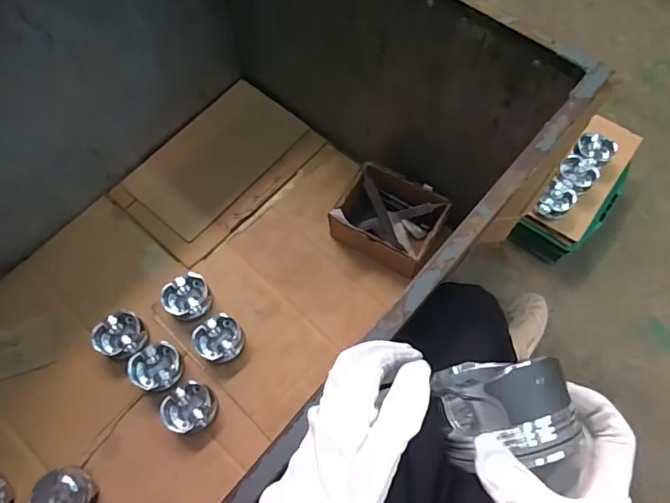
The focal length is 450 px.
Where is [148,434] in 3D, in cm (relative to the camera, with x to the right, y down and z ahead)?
(-32.9, 32.2, 79.4)

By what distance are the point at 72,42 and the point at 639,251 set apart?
4.119ft

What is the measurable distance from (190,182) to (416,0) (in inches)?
24.42

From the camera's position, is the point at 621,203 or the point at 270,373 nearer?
the point at 270,373

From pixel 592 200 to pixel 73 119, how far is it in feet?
3.540

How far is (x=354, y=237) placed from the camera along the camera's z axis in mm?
875

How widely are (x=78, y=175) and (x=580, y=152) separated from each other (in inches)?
42.45

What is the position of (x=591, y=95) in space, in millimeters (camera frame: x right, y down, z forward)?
(278, -170, 490)

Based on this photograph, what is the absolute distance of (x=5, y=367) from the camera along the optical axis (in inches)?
33.41

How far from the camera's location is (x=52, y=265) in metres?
0.918

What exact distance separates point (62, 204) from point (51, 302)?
196 mm

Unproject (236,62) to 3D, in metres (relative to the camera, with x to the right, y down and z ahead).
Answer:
(-0.232, -0.446, 1.066)

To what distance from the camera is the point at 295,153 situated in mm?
1031

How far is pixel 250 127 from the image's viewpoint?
1.025 m

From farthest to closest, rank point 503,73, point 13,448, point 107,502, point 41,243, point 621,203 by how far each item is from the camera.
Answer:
point 621,203 > point 41,243 > point 13,448 > point 107,502 > point 503,73

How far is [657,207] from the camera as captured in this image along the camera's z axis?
116.4 centimetres

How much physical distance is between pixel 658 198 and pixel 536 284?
0.422 m

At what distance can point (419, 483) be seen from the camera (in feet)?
1.401

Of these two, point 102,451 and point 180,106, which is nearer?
point 102,451

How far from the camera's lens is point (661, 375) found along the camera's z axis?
100.7cm

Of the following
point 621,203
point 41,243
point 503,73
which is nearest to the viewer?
point 503,73

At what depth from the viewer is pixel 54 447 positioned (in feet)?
2.877

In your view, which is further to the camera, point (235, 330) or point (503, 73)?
point (235, 330)
